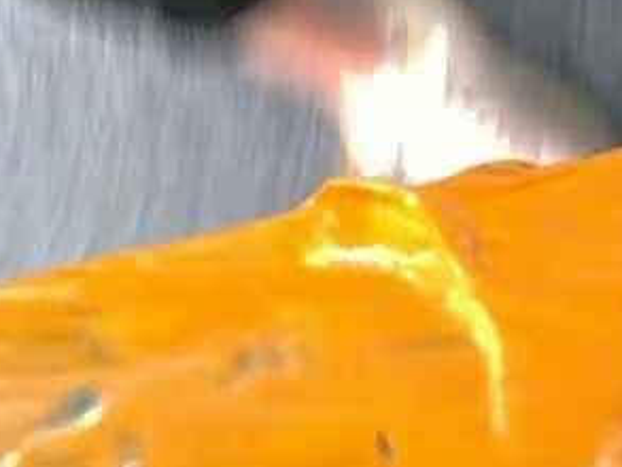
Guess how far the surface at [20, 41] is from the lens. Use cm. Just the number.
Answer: 98.6
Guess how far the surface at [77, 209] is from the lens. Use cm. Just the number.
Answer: 93.8
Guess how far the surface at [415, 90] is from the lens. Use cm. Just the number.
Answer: 56.3
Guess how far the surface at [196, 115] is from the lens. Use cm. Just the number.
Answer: 82.0
